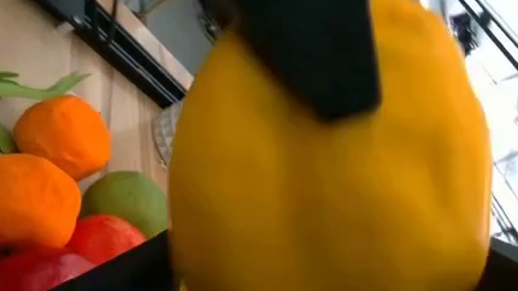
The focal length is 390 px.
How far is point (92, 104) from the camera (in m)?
0.447
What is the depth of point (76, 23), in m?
0.445
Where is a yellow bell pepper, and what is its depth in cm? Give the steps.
Position in the image: (330, 212)
Endpoints: (170, 190), (487, 134)
Span in pixels = √((487 − 170)² + (190 − 134)²) = 322 px
Physical span ≈ 6.1 cm
Distance = focal length × physical span ÷ span in pixels = 390 × 6.1 ÷ 322 = 7.4 cm
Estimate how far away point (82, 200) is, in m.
0.337
